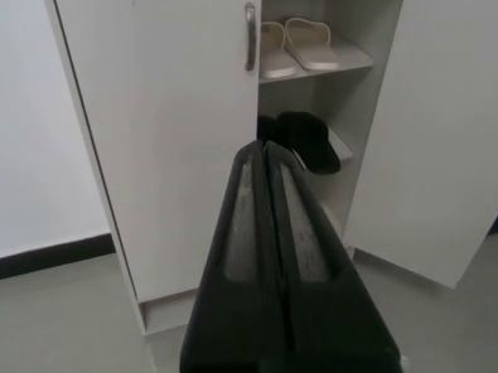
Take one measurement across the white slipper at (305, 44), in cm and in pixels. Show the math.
Actual size ≈ 7.2 cm
Endpoints: (286, 44), (329, 44)
Apparent size = 329 − 286 = 43 px
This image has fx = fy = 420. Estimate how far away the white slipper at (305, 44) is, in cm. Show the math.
Depth = focal length × actual size ÷ apparent size = 420 × 7.2 ÷ 43 = 70.3 cm
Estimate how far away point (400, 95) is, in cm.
62.1
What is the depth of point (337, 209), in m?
0.885
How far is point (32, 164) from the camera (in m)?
0.802
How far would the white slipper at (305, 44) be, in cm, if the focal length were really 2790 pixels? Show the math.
Depth = focal length × actual size ÷ apparent size = 2790 × 7.2 ÷ 43 = 467.2 cm
